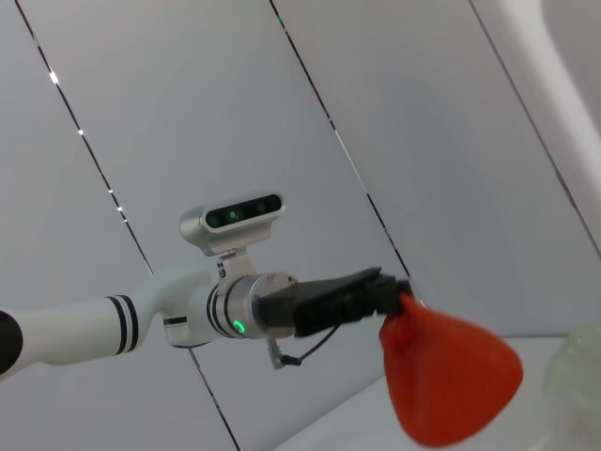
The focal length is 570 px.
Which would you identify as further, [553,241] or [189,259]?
[189,259]

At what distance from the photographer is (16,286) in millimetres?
839

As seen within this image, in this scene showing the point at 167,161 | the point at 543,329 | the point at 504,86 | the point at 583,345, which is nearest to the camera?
the point at 583,345

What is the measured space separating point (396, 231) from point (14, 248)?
2.024ft

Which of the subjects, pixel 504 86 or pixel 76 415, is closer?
pixel 504 86

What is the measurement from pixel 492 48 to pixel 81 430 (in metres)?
0.765

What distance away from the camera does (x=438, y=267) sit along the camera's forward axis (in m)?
0.961

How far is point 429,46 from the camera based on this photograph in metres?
0.762

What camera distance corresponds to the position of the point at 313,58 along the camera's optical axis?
3.334 feet

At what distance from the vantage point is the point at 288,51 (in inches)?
40.62

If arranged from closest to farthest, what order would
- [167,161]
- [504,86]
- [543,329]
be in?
[504,86] → [543,329] → [167,161]

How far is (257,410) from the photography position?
93.0 cm

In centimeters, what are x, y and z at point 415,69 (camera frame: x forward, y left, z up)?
(80.3, -15.3, 22.2)

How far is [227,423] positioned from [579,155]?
0.642m

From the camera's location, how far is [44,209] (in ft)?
2.843

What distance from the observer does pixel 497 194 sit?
0.771 metres

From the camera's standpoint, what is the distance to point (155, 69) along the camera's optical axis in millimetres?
951

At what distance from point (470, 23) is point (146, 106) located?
525 mm

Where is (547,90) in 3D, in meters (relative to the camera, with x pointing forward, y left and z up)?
(0.637, -0.267, 0.151)

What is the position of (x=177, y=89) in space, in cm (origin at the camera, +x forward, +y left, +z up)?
(95.8, 21.8, 23.0)

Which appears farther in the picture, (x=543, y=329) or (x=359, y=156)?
(x=359, y=156)

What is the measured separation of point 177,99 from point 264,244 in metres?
0.284

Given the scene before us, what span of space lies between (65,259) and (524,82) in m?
0.683
